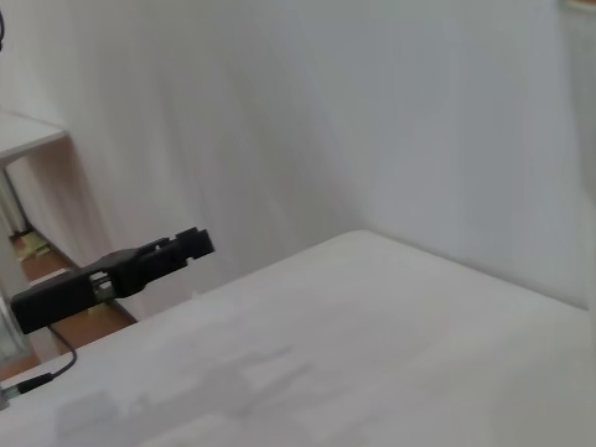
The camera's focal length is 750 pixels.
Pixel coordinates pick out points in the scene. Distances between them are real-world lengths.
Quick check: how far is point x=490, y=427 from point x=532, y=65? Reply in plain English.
Around 11.5 inches, point to point.
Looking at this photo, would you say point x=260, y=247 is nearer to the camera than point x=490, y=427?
Nope
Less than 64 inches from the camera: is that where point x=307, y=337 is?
Yep
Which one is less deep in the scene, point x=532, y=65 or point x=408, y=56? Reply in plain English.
Closer: point x=532, y=65
